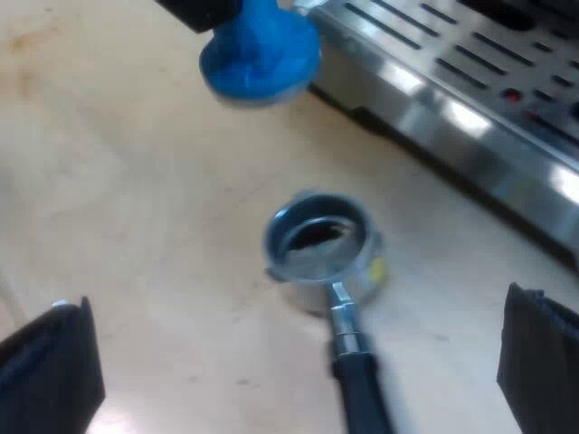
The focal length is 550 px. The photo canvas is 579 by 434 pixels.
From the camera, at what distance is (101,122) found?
40.6 centimetres

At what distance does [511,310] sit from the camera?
0.105m

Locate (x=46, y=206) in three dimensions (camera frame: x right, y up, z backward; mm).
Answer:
(-166, 13, -368)

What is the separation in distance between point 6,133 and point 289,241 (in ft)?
0.822

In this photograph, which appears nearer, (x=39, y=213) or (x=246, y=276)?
(x=246, y=276)

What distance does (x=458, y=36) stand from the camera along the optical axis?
1.061 ft

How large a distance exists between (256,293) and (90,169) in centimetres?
15.9

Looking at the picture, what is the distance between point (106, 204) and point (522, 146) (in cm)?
25.2

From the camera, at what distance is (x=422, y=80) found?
30.9 centimetres

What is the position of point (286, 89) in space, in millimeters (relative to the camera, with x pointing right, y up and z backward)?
(-4, 54, -217)

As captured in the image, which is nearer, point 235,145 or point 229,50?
point 229,50

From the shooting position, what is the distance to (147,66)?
43.5 centimetres

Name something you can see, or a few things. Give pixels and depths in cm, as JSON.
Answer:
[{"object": "coffee machine", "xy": [470, 81], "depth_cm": 30.5}]

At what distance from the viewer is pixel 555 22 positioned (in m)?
0.319

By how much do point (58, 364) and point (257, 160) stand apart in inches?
11.28

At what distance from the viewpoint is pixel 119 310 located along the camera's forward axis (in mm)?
316

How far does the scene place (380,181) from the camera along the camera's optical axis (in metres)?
0.343
